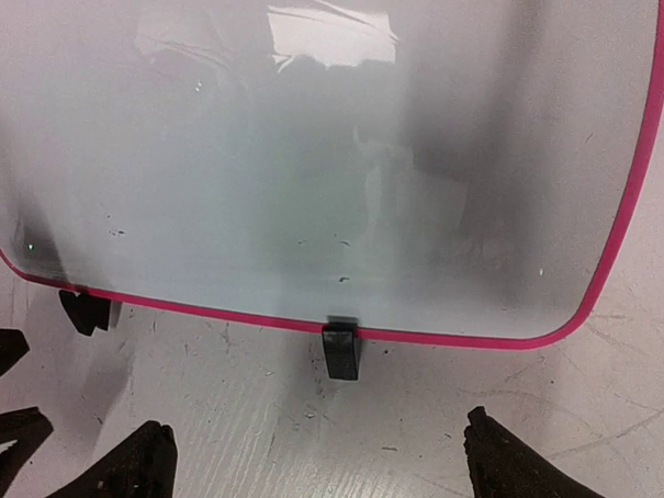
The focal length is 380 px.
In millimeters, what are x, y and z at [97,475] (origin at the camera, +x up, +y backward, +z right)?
(-49, -60, -50)

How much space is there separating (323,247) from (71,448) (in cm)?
23.3

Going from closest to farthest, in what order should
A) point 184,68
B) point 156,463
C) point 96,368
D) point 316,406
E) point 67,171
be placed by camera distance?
point 156,463, point 184,68, point 67,171, point 316,406, point 96,368

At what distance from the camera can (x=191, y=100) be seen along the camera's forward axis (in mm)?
110

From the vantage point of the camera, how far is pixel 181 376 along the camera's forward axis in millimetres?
194

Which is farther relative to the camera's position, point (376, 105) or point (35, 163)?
point (35, 163)

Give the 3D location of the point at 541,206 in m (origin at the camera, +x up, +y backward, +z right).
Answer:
(0.013, -0.104, 0.065)

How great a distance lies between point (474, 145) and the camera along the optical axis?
99 mm

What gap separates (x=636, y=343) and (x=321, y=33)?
0.202 m

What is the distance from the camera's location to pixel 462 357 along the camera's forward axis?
169mm

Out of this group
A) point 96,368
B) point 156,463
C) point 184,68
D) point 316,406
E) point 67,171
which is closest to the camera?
point 156,463

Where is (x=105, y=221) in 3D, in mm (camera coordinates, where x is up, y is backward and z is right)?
(13, -153, -104)

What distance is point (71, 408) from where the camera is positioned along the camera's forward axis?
20.3 centimetres

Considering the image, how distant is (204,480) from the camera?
173mm

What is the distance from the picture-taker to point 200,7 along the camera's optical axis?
90 millimetres

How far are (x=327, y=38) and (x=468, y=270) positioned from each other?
86 millimetres

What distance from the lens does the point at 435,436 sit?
160 mm

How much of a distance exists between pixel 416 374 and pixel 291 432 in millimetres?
69

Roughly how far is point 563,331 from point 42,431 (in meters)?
0.244

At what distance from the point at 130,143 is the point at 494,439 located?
0.152m

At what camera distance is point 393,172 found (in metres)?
0.110

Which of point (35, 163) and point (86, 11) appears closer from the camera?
point (86, 11)

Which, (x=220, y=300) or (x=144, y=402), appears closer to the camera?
(x=220, y=300)
